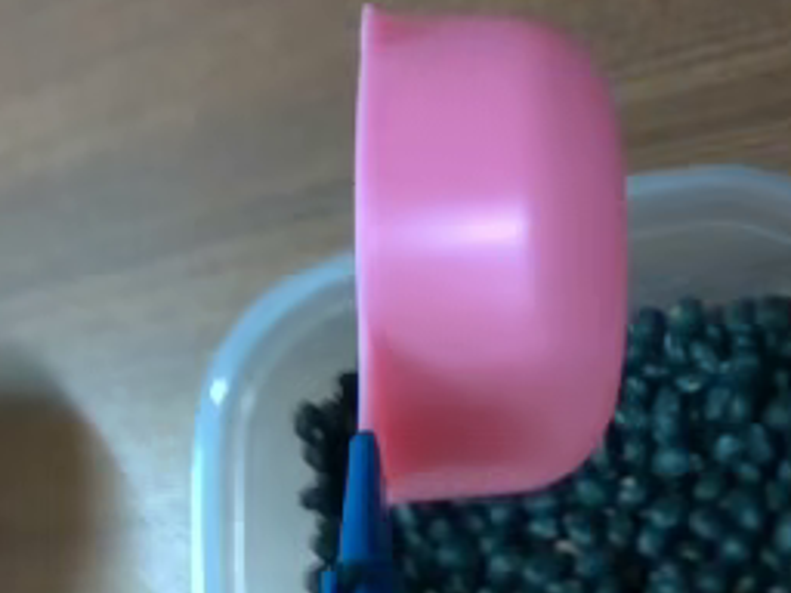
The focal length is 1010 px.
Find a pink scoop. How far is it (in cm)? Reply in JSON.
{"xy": [492, 171], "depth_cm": 13.3}
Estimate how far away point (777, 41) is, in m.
0.276
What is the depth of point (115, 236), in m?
0.382
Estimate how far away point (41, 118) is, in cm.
41.8
